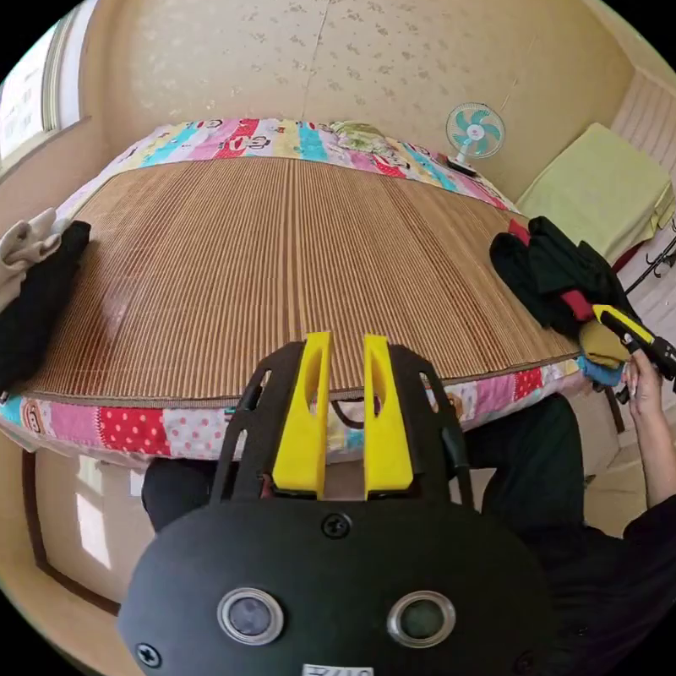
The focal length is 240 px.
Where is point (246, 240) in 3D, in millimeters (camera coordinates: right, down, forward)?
(-195, -206, 462)

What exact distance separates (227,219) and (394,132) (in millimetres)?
1502

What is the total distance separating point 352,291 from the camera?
1.447 ft

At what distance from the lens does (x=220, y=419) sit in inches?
11.10

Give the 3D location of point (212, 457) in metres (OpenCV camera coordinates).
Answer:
(-0.174, 0.163, 0.279)

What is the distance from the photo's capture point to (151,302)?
0.34 m

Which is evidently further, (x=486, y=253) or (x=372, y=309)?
(x=486, y=253)

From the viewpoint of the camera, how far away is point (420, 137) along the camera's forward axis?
1.27 meters

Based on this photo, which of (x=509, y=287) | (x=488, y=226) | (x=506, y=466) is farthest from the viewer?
(x=488, y=226)

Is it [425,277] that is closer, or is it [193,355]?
[193,355]

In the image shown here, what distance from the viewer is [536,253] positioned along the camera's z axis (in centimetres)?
51.8

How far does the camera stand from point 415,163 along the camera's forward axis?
1072mm

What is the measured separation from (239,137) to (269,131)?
202 mm

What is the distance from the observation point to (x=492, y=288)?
56.7cm

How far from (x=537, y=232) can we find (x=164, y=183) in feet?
3.95

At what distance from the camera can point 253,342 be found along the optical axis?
0.34m

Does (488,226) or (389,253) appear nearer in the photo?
(389,253)

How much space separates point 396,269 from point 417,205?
408 mm

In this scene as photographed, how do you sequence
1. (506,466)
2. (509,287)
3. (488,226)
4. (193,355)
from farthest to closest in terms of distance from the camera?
(488,226), (509,287), (506,466), (193,355)

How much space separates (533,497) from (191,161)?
4.711 ft

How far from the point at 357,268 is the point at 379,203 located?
0.36 m

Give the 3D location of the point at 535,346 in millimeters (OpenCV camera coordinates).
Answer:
(504, 20, 484)

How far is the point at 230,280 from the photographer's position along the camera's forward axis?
398mm
